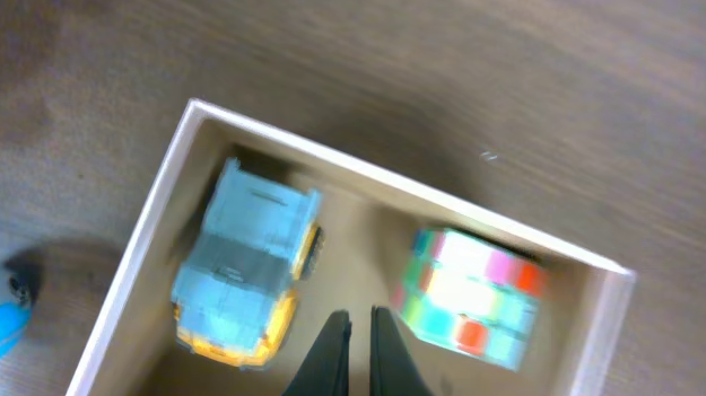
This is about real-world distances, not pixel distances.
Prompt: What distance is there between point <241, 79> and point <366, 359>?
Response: ~217 mm.

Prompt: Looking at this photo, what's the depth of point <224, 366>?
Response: ~226 mm.

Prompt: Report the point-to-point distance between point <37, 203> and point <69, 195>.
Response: ~19 mm.

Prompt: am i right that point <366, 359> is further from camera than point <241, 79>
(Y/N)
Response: N.

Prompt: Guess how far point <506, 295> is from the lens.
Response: ~191 mm.

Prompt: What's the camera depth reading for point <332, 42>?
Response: ~250 mm.

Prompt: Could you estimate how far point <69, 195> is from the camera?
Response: ~226 mm.

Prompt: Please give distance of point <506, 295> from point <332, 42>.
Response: ~193 mm.

